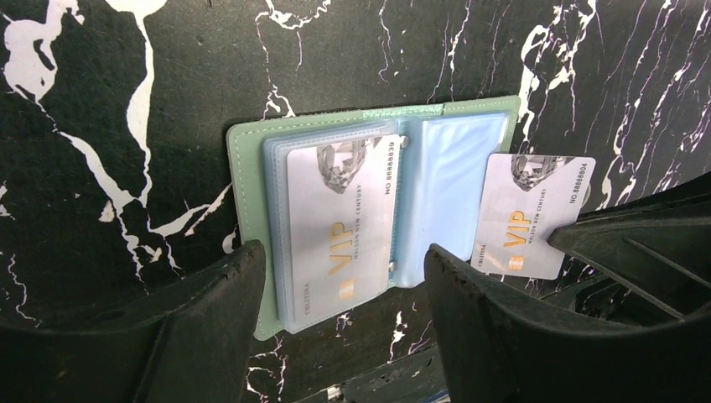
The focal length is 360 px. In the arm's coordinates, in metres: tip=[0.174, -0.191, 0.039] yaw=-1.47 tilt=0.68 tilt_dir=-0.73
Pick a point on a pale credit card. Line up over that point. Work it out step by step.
Pale credit card: at (534, 184)
Where the gripper would land: (329, 235)
Gap right in the picture ≈ 0.119 m
Gap up in the picture ≈ 0.005 m
Picture right, in the arm's axes = (cos(yaw), sin(yaw)) = (cos(-1.47), sin(-1.47)) = (0.101, -0.995)
Picture up, in the arm's axes = (-sin(yaw), cos(yaw)) = (0.995, 0.101)
Move = gap right × picture right + gap up × picture up = 0.119 × (0.101, -0.995) + 0.005 × (0.995, 0.101) = (0.017, -0.118) m
New position = tip + move = (0.174, -0.191) + (0.017, -0.118) = (0.191, -0.309) m
Distance to move = √(0.017² + (-0.118)²) = 0.119 m
Lined up before moving (within 0.02 m)? 0.119 ≥ 0.02, so no
